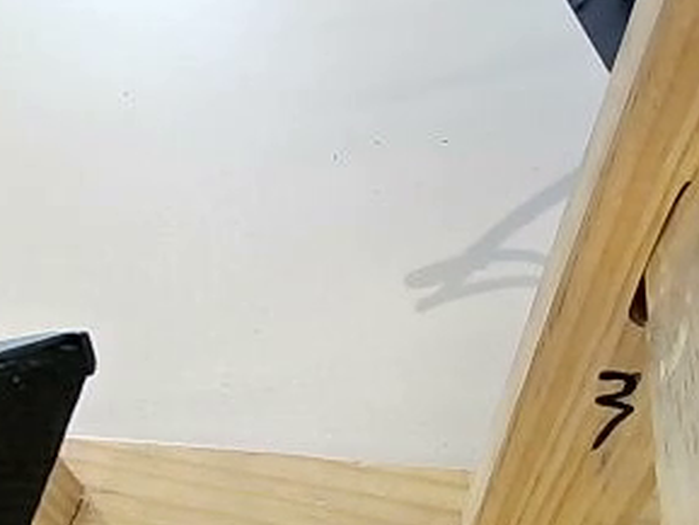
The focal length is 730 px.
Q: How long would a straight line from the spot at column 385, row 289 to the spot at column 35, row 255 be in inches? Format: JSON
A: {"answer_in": 5.0}
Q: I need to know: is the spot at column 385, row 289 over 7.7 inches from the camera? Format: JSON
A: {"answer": true}
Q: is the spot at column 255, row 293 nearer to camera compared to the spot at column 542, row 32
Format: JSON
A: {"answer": true}
